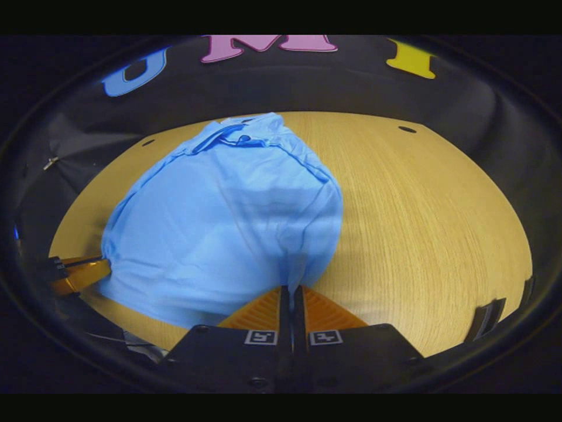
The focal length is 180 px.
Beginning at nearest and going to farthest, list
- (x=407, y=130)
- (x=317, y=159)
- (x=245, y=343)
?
(x=245, y=343) < (x=317, y=159) < (x=407, y=130)

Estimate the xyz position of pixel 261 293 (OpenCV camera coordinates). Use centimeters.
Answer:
(-1.9, 8.7, 14.9)

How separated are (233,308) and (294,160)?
25.5 centimetres

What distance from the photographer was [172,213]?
0.749 feet

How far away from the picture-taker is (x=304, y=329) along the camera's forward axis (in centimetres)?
7.3

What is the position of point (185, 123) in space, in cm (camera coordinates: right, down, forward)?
(-41.6, -44.3, 57.7)

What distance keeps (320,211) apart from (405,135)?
0.457m

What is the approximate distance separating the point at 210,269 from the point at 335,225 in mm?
149

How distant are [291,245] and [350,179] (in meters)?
0.146

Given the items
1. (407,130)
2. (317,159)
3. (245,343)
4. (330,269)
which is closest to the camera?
(245,343)

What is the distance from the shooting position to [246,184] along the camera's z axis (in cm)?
25.4

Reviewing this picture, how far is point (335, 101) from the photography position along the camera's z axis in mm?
473

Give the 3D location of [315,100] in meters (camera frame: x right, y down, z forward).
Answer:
(0.110, -0.441, 0.481)

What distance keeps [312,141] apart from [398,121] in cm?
48.5

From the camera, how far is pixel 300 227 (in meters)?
0.196

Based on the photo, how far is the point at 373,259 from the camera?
0.161 meters

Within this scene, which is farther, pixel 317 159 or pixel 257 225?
pixel 317 159

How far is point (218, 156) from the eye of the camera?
324 mm

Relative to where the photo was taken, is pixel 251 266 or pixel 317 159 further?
pixel 317 159

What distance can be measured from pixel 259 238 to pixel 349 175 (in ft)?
0.564

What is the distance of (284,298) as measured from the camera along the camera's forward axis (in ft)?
0.391

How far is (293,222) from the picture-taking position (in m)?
0.201

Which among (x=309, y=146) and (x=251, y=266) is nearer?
(x=251, y=266)
